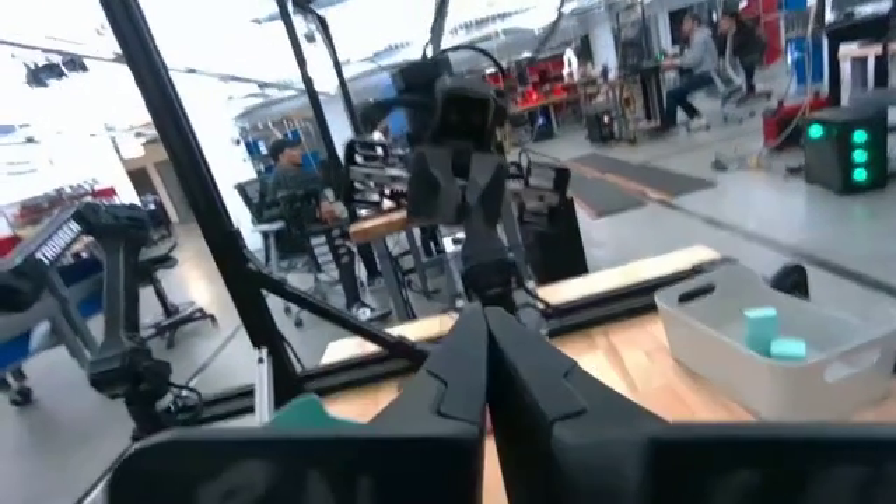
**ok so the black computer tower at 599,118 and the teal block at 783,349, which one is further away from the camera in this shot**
the black computer tower

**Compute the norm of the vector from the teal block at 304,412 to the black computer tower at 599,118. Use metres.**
approx. 5.534 meters

